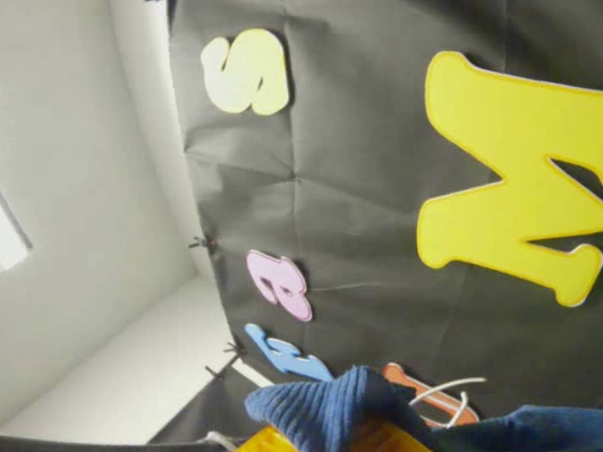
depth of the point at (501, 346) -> 49.5 cm
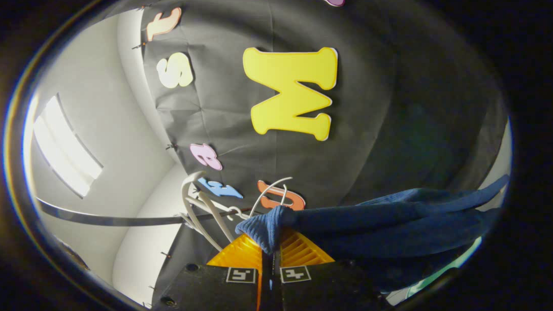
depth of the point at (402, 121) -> 39.1 cm
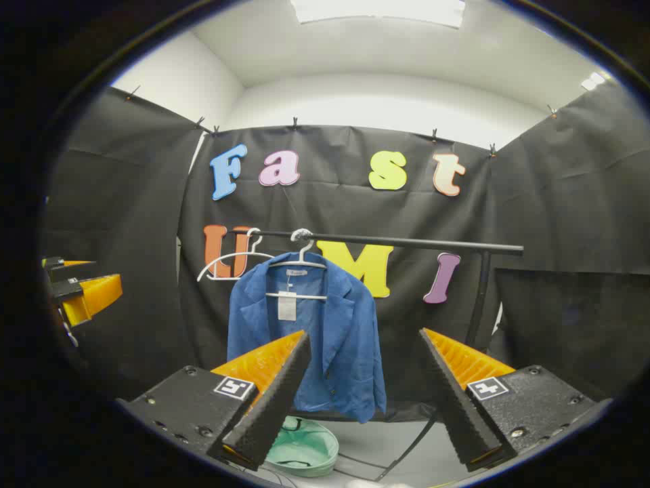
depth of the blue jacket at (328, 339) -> 53.6 cm
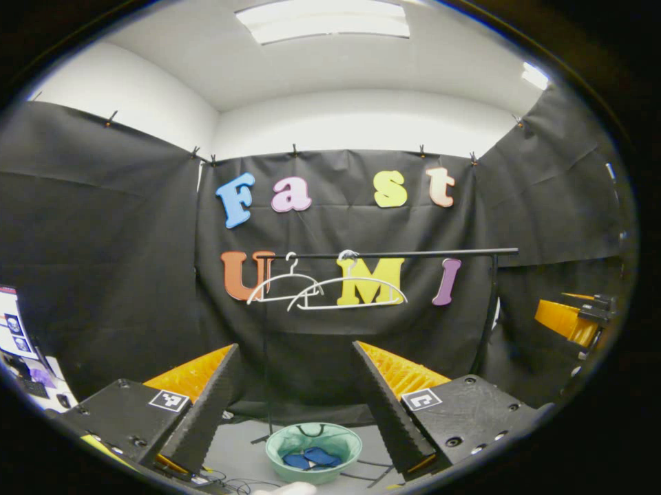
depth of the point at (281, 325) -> 104.5 cm
